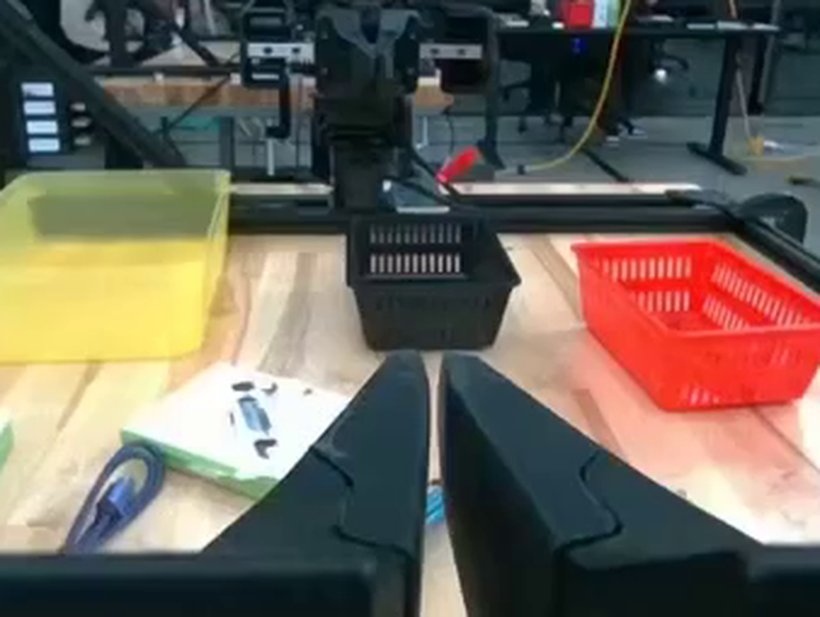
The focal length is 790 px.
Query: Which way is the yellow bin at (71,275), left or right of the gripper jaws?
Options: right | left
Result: left
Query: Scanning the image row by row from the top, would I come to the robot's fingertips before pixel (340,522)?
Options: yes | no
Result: yes
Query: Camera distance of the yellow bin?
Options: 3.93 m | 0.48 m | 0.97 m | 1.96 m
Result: 0.48 m
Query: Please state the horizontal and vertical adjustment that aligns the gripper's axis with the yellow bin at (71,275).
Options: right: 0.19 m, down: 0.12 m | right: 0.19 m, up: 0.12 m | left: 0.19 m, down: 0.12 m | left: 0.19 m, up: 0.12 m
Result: left: 0.19 m, down: 0.12 m
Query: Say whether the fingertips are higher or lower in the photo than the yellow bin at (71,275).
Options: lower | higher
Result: lower
